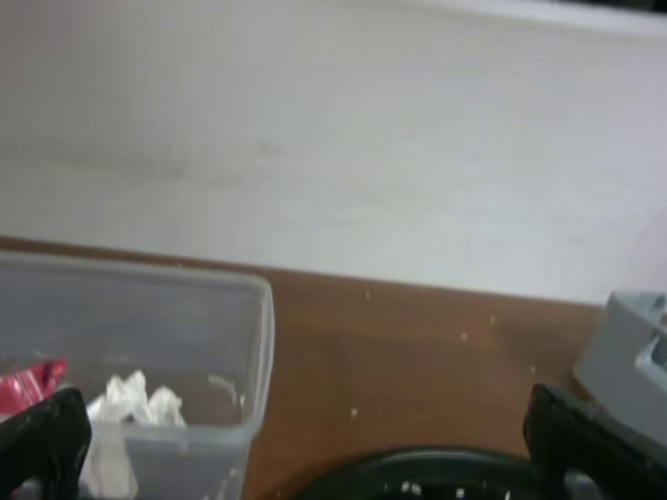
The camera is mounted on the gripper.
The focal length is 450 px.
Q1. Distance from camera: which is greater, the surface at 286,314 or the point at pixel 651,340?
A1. the surface at 286,314

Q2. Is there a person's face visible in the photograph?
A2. No, there is no person's face visible in the photograph.

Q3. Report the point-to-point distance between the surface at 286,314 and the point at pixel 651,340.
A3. 36.5 centimeters

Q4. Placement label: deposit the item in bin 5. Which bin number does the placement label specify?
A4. The placement label specifies bin 5.

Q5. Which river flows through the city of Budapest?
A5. The Danube

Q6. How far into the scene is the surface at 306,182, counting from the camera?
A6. 60.7 centimeters

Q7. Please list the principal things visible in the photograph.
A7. The photograph shows a translucent plastic container holding a crumpled white item and a shiny red item, a round black object, a grey object, a brown surface, a pale wall and dark gripper fingers.

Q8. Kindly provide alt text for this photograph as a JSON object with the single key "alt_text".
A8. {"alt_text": "A translucent plastic container with crumpled items inside, beside a round black object and a grey object on a brown surface against a pale wall."}

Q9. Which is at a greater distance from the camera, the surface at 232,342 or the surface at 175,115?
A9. the surface at 175,115

